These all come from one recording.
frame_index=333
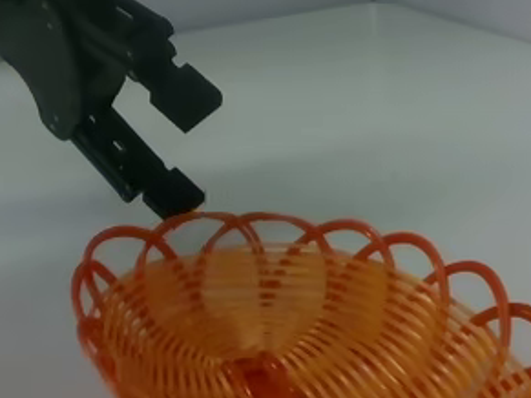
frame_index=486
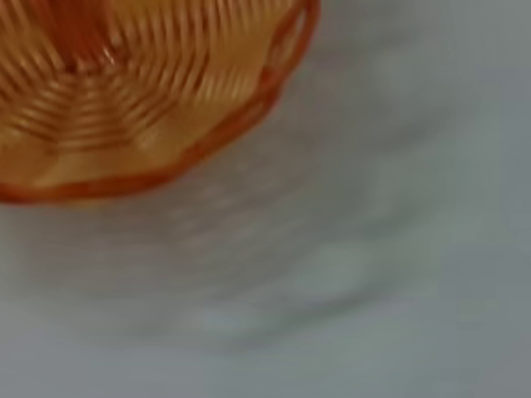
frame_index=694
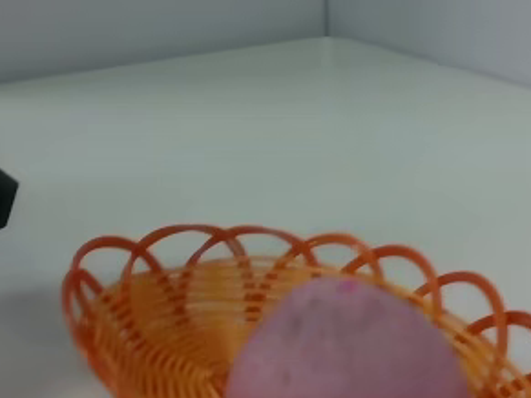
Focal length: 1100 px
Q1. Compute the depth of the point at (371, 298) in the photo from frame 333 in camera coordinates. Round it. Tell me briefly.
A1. Maybe 38 cm.

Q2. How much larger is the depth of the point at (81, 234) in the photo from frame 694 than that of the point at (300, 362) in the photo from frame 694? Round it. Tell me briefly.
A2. My estimate is 24 cm.

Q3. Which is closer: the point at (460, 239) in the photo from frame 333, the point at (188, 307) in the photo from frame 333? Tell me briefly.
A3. the point at (188, 307) in the photo from frame 333

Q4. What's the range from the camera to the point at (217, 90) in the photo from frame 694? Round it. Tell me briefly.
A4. About 79 cm.

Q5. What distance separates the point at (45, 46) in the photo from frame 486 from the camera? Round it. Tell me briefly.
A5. Roughly 27 cm from the viewpoint.

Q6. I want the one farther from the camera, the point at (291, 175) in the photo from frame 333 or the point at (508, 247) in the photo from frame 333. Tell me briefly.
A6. Farther: the point at (291, 175) in the photo from frame 333

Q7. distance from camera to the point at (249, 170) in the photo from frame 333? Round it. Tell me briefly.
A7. About 58 cm.

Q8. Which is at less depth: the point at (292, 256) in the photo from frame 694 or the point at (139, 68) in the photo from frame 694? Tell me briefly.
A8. I'd say the point at (292, 256) in the photo from frame 694.

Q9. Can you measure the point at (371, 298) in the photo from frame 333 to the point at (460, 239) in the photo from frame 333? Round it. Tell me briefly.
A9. It's about 11 cm.

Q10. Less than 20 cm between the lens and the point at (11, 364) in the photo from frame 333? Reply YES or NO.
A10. NO

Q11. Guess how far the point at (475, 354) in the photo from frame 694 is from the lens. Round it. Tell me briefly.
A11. That's 33 cm.

